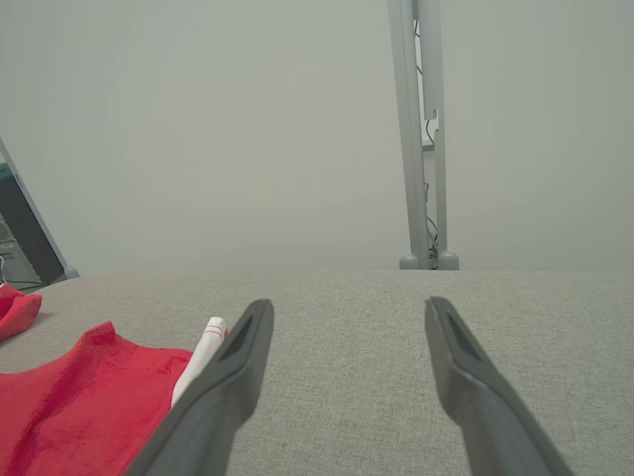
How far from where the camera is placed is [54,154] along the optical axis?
2.903 feet

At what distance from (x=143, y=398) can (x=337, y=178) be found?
50.6 centimetres

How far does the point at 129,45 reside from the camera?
2.342ft

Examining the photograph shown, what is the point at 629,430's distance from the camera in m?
0.20

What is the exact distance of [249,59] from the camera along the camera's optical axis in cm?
65.4

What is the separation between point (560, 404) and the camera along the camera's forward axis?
0.722 ft

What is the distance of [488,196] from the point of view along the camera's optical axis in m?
0.62

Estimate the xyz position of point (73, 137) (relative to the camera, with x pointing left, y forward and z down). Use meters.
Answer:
(0.524, 0.848, -0.216)

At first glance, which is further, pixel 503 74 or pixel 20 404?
pixel 503 74

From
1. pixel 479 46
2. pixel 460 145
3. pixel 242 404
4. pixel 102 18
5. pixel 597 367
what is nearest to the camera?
pixel 242 404

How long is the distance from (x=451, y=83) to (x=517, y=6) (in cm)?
12.7

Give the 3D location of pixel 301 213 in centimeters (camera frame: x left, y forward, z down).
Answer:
(2.8, 75.2, -4.7)

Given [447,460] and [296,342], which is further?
[296,342]

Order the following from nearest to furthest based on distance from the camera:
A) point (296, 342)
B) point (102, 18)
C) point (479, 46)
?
point (296, 342) → point (479, 46) → point (102, 18)

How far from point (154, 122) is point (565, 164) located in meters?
0.74

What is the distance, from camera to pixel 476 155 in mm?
601

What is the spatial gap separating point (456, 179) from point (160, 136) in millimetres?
577

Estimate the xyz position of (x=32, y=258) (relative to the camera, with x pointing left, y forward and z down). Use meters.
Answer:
(1.139, 1.572, 0.083)

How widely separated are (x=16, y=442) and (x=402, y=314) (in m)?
0.28

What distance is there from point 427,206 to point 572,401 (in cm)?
48.1

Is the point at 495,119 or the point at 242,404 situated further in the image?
the point at 495,119

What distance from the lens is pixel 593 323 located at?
0.29 metres

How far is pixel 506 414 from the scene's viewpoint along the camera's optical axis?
6.6cm
